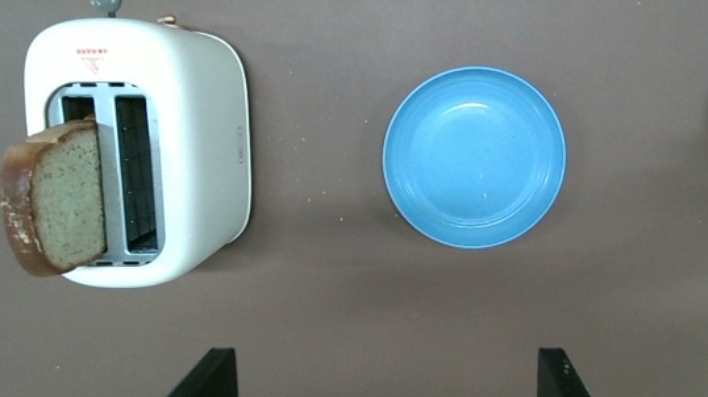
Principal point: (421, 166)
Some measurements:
(1) In the camera's frame, with x right, y forward, z up, what is the (x, y, z) position of the slice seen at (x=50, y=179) in inches?
Solution: (-10.2, 13.9, -0.4)
